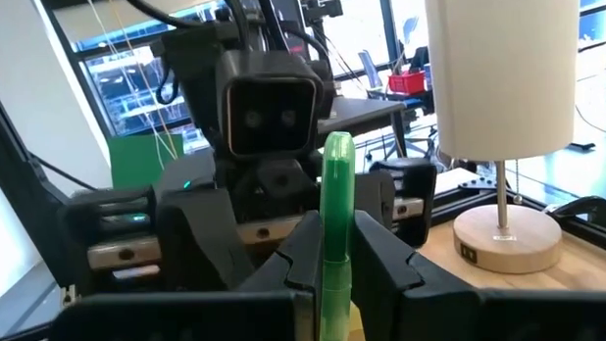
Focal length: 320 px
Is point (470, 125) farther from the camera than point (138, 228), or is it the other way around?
Point (470, 125).
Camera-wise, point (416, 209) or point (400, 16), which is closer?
Point (416, 209).
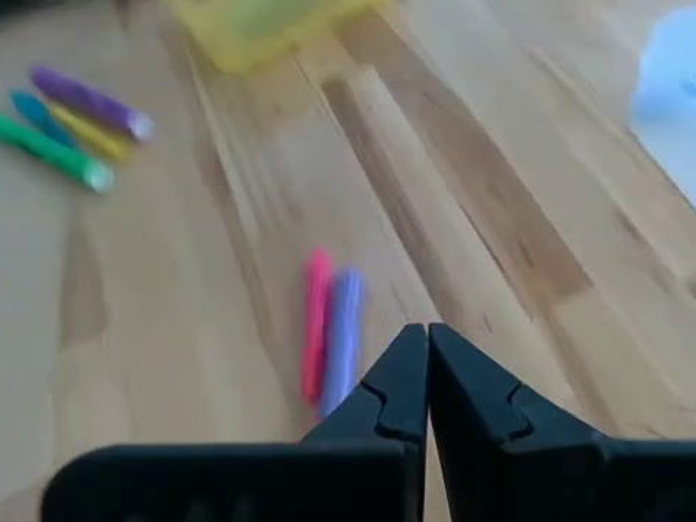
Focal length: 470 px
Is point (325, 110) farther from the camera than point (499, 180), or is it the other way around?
Point (325, 110).
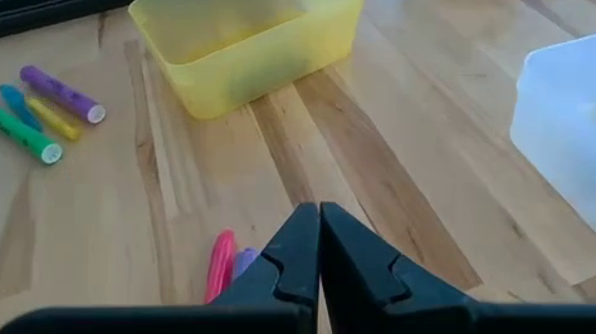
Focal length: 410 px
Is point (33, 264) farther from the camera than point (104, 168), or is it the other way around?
Point (104, 168).
